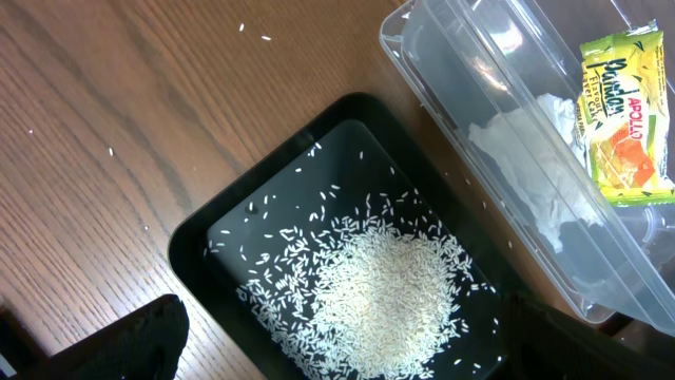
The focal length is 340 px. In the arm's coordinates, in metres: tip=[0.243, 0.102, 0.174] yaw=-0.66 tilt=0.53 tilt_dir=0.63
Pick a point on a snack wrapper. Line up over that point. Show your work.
Snack wrapper: at (622, 103)
Going straight down, the gripper lands at: (302, 244)
Error right in the picture ~ 0.233 m
Error up in the picture ~ 0.109 m
Picture right, in the arm's axes = (cos(yaw), sin(yaw)) = (cos(-0.66), sin(-0.66)) = (0.790, -0.613)
Picture up, in the arm's axes = (-sin(yaw), cos(yaw)) = (0.613, 0.790)
Move = error right * picture right + error up * picture up = 0.233 * (0.790, -0.613) + 0.109 * (0.613, 0.790) = (0.251, -0.057) m
Target = tip + move = (0.243, 0.102) + (0.251, -0.057) = (0.494, 0.045) m
Length of the move = sqrt(0.251**2 + (-0.057)**2) = 0.257 m
Lined up before the move (within 0.02 m)? 0.257 >= 0.02, so no
